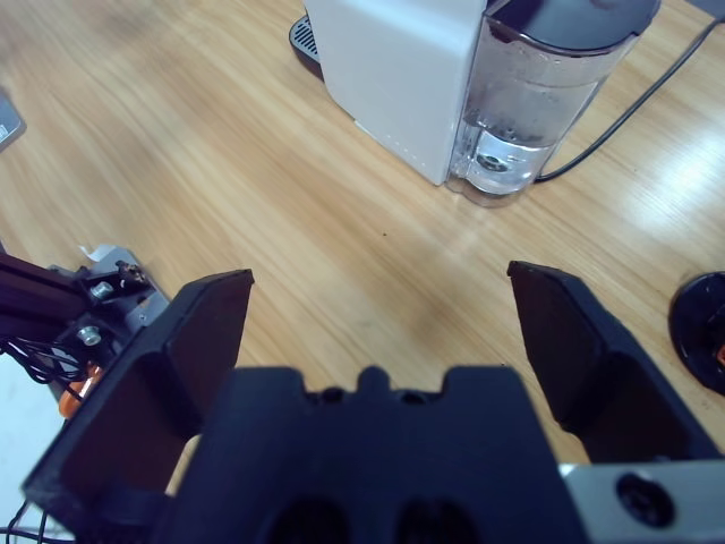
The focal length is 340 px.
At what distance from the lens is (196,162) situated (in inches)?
14.77

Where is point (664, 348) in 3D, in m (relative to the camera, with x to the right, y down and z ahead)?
(0.249, 0.051, 0.283)

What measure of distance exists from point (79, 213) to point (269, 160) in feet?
0.72

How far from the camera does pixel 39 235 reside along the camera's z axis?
0.36m

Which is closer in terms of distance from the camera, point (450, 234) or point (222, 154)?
point (450, 234)

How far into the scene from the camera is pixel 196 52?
1.399ft

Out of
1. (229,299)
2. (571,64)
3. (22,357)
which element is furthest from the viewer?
(22,357)

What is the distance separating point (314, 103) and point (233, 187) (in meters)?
0.14

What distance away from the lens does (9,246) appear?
36.3 centimetres

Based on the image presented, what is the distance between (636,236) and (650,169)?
0.261 feet

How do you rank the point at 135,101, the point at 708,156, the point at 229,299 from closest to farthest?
the point at 229,299
the point at 708,156
the point at 135,101

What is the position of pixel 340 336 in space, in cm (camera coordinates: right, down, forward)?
(-2.9, 4.4, 30.6)

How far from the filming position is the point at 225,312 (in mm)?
101

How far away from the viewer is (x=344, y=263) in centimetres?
32.6

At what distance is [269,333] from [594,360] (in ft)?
0.91

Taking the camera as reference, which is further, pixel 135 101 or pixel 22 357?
pixel 135 101

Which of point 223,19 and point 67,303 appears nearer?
point 67,303

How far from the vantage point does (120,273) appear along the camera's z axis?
303mm

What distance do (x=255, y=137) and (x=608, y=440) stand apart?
16.15 inches

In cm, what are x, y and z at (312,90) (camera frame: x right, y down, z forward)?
(-7.0, -23.2, 39.3)

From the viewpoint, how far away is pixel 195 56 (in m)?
0.42

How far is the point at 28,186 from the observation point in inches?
15.19

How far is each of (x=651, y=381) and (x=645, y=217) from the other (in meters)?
0.34
